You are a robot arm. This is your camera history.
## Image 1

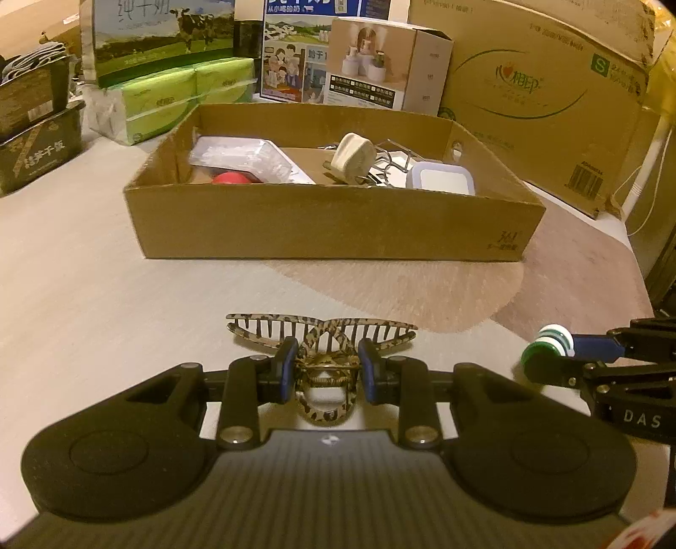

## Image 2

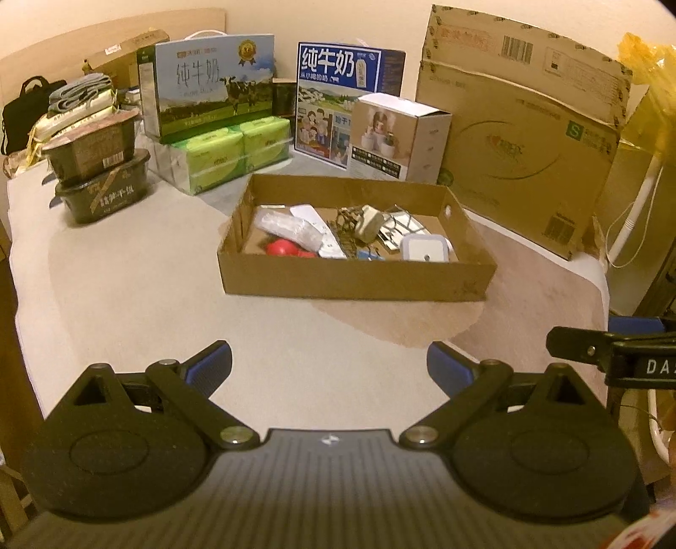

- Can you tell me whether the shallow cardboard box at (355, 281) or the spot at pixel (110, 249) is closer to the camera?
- the shallow cardboard box at (355, 281)
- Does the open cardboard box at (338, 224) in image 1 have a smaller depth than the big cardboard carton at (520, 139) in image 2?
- yes
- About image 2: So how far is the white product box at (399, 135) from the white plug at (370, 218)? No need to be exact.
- approximately 6 inches
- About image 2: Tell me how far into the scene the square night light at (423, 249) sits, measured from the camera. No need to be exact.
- approximately 15 inches
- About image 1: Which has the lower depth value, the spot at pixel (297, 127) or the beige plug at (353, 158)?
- the beige plug at (353, 158)
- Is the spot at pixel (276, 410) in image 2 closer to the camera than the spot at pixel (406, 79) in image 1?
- yes
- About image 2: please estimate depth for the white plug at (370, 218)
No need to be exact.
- approximately 17 inches
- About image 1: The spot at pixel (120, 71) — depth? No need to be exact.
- approximately 13 inches
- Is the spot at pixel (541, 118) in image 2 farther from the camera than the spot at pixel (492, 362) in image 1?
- yes
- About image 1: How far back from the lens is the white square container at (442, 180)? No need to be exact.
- approximately 10 inches
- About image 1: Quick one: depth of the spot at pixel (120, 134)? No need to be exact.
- approximately 14 inches
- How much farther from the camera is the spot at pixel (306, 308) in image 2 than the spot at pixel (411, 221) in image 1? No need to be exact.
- 6 inches
